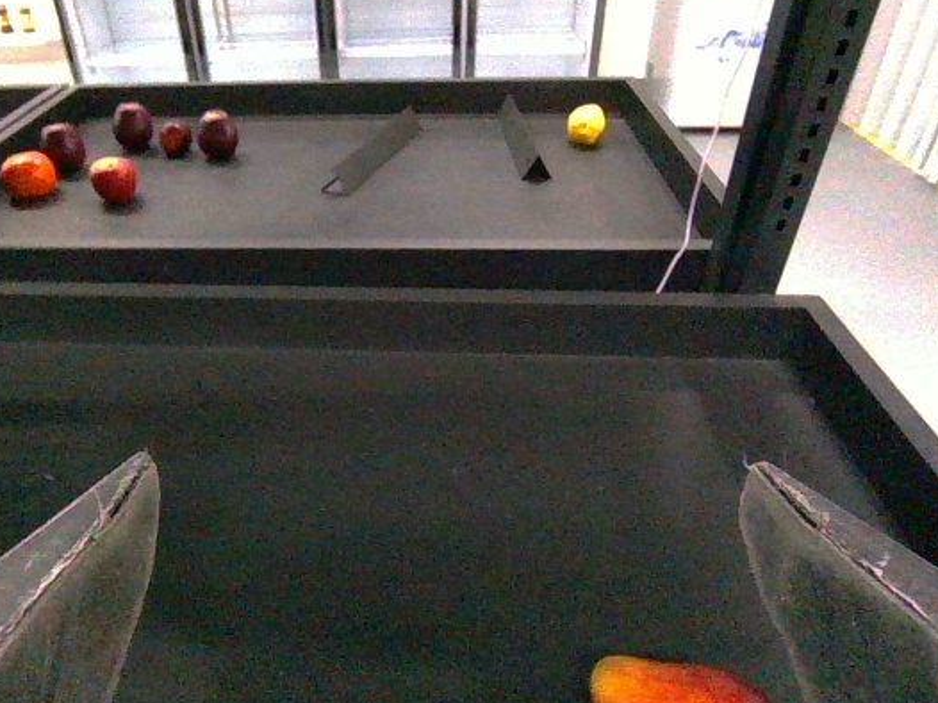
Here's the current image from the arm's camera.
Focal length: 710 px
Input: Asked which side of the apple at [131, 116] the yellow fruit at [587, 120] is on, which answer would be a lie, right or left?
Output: Left
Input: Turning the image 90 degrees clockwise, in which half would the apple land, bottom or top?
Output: Top
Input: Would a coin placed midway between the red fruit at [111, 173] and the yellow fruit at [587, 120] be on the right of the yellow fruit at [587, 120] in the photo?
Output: No
